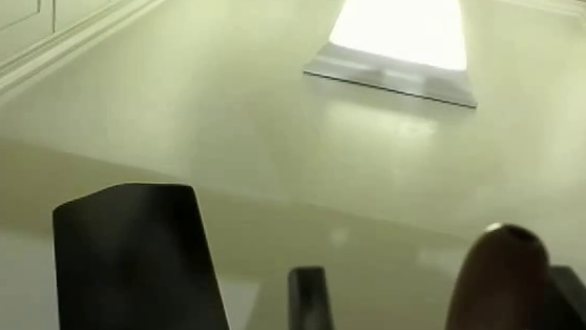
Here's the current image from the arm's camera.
Camera-to-pixel (0, 225) range?
Options: 1.30 m | 2.35 m | 0.71 m
Answer:
1.30 m
Camera-to-pixel (97, 79) range?
Options: 2.06 m | 0.49 m | 1.01 m | 4.23 m
Answer:
2.06 m
Camera-to-pixel (566, 97) range?
Options: 2.59 m | 1.27 m
Answer:
2.59 m
Camera-to-pixel (481, 146) range?
Options: 1.42 m | 0.97 m | 2.06 m
Answer:
2.06 m
Camera-to-pixel (365, 326) range?
Options: 1.21 m | 2.22 m
Answer:
1.21 m
Camera-to-pixel (488, 6) range?
Options: 3.72 m | 1.79 m
Answer:
3.72 m
How far away does pixel (204, 290) sit from the point where this was shot?
Options: 0.73 m | 0.45 m | 1.20 m | 0.27 m
Answer:
0.73 m
Length of the straight line joining pixel (488, 6) and pixel (97, 79)?
Options: 2.26 m | 5.70 m | 9.06 m | 3.59 m
Answer:
2.26 m
